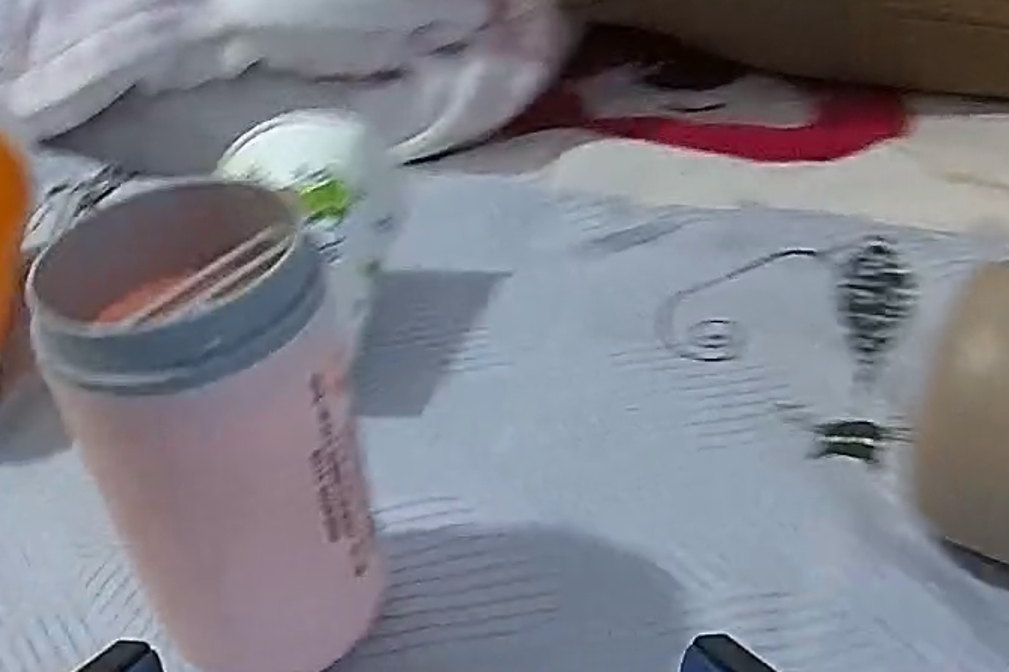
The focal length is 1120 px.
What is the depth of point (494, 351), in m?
0.361
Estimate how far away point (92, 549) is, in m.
0.316
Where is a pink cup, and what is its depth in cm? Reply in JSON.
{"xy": [210, 418], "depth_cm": 20.5}
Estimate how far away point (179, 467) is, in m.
0.213
